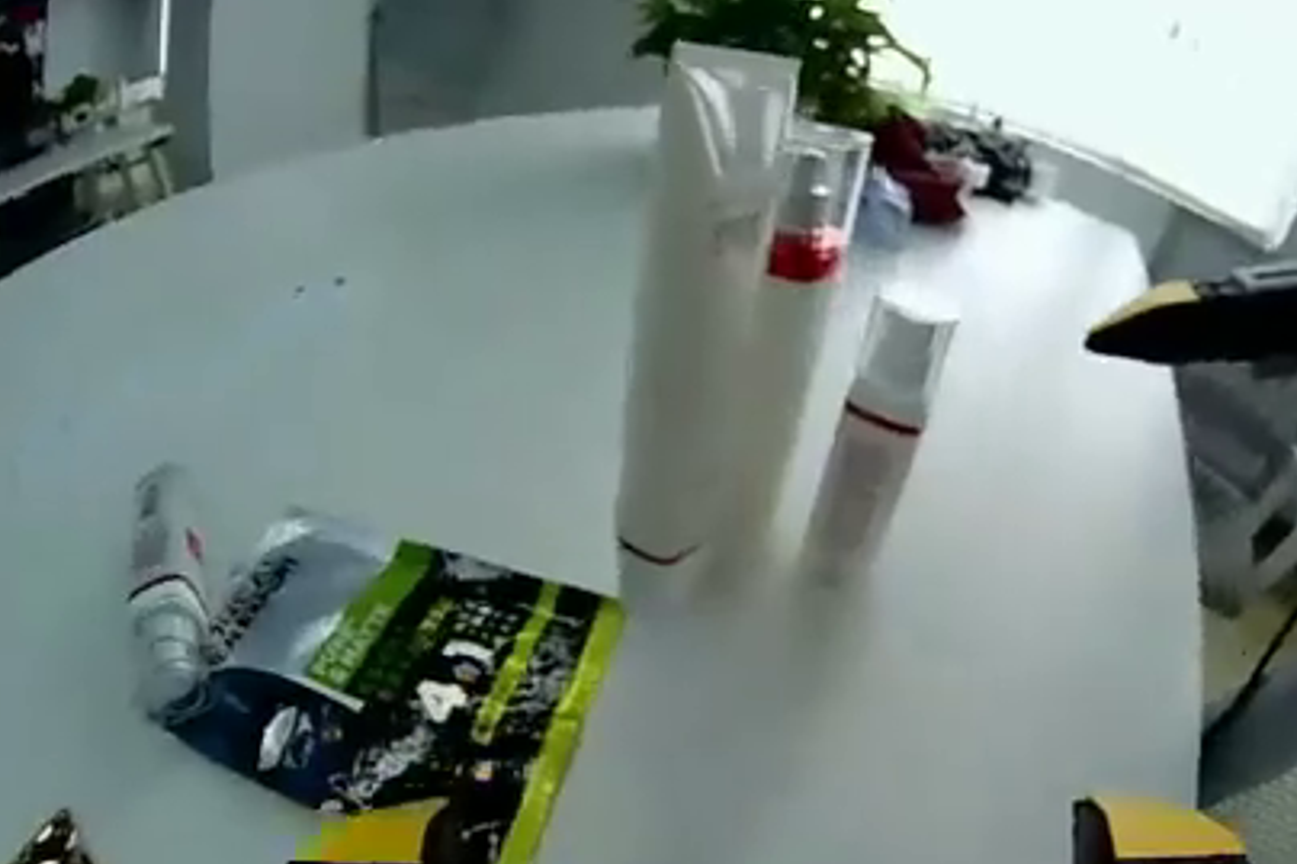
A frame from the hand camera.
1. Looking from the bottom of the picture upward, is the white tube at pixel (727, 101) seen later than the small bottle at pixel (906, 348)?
yes
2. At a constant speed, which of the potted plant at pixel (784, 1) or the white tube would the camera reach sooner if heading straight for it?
the white tube
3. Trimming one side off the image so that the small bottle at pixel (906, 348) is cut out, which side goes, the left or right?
right
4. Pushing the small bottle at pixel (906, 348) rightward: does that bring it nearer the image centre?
no
